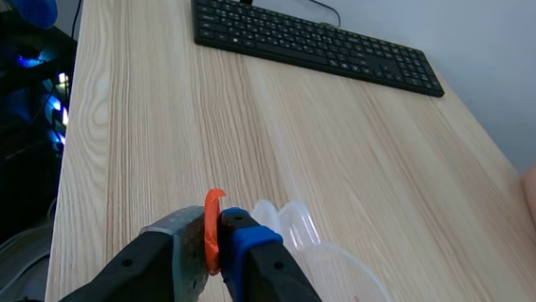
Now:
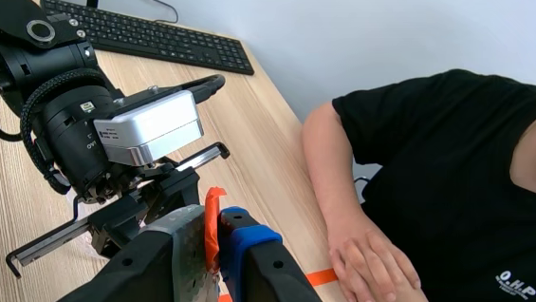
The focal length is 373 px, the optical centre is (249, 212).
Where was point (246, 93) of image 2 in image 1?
[436, 120]
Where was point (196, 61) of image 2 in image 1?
[373, 76]
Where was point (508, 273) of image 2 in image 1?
out of view
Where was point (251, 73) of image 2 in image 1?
[441, 95]
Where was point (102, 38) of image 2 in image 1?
[261, 42]
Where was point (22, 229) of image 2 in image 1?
out of view
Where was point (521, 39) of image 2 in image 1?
out of view
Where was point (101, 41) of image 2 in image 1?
[259, 45]
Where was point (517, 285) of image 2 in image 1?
out of view
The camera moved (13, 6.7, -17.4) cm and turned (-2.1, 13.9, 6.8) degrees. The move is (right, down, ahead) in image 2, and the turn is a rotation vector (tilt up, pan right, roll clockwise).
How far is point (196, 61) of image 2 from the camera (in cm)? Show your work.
Match in image 1: (373, 76)
Lens distortion: small
Corrected for the turn = (373, 76) rotated by (2.1, -13.9, -6.8) degrees = (263, 58)
Disparity in x = 263 − 196 = 67 px
Pixels from centre = 263 − 249 = 14 px
Depth = (focal length × move right − pixels from centre × move ahead) ÷ disparity = (373 × 13 − 14 × (-17.4)) ÷ 67 = (4849 − (-243.6)) ÷ 67 = 5092.6 ÷ 67 = 76.0 cm
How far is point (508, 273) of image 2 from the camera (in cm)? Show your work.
Match in image 1: out of view, so can't triangulate
Depth ≈ 54.0 cm
